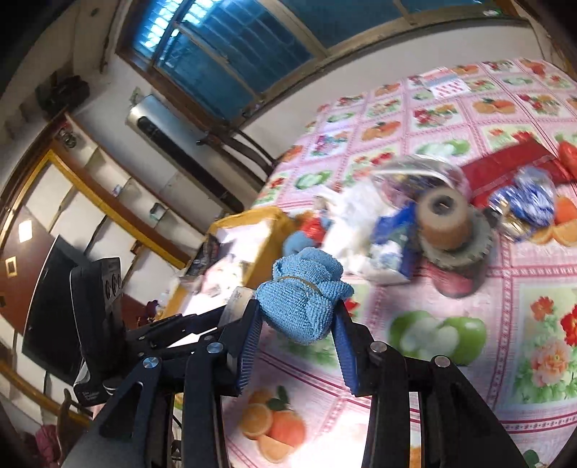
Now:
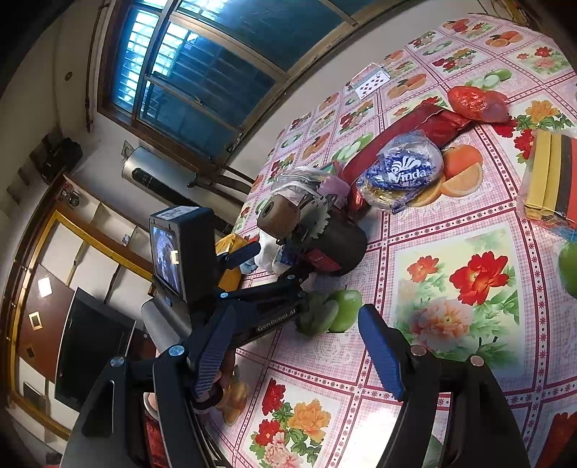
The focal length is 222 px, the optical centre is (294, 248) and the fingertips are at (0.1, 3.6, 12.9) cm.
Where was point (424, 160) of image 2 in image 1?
[550, 203]
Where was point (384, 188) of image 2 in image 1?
[519, 217]
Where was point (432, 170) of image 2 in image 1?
[553, 214]
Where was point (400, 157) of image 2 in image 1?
[534, 191]
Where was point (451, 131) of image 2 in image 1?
[559, 180]
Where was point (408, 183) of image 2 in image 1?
[539, 220]
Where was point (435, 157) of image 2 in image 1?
[554, 201]
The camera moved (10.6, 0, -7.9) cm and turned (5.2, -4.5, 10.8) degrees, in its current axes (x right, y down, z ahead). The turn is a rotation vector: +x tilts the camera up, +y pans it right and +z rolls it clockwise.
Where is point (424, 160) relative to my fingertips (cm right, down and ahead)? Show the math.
Match in image 1: (550, 203)
Lens distortion: too large to triangulate
Estimated depth ≈ 15.0 cm
Right of the camera ≈ 10.8 cm
Down from the camera ≈ -7.2 cm
From the fingertips = (right, down, depth) − fingertips = (10.8, -7.2, 15.0) − (0.1, 3.6, 12.9) = (10.7, -10.8, 2.1) cm
Is that point where the fingertips would close? no
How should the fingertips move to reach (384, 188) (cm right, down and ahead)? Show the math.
Match in image 1: (519, 217)
Lens distortion: too large to triangulate
Estimated depth ≈ 17.4 cm
Right of the camera ≈ 7.8 cm
Down from the camera ≈ -5.1 cm
From the fingertips = (right, down, depth) − fingertips = (7.8, -5.1, 17.4) − (0.1, 3.6, 12.9) = (7.7, -8.7, 4.5) cm
Is that point where the fingertips would close? no
